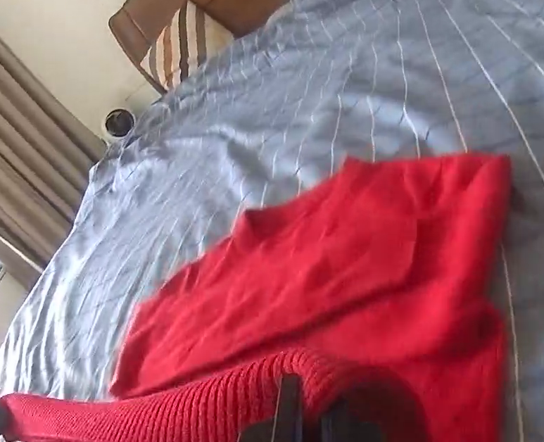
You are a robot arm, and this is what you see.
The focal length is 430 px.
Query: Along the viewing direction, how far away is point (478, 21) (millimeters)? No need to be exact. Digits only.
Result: 513
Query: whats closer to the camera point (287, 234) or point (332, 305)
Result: point (332, 305)
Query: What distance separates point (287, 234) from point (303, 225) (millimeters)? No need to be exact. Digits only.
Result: 23
